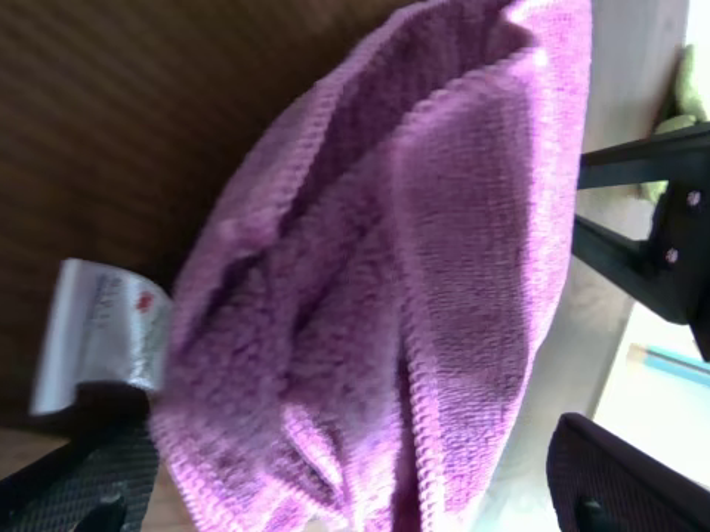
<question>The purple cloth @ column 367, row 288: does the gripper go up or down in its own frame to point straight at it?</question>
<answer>Up</answer>
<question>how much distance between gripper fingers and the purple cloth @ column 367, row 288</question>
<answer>1.2 in</answer>
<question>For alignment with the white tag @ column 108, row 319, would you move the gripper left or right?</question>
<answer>Left</answer>
